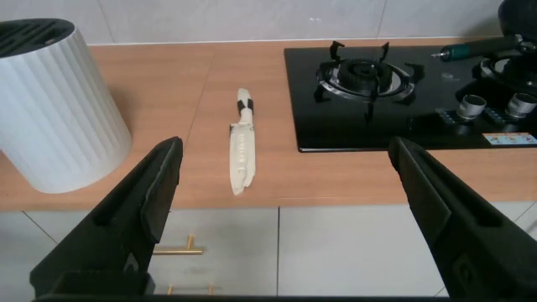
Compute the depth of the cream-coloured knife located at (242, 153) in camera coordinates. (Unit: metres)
0.439 m.
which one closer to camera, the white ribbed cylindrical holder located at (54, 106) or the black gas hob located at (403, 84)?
The white ribbed cylindrical holder.
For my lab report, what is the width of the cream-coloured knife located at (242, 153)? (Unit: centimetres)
4.0 cm.
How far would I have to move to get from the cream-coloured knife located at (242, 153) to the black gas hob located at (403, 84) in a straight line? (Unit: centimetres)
40.8 cm.
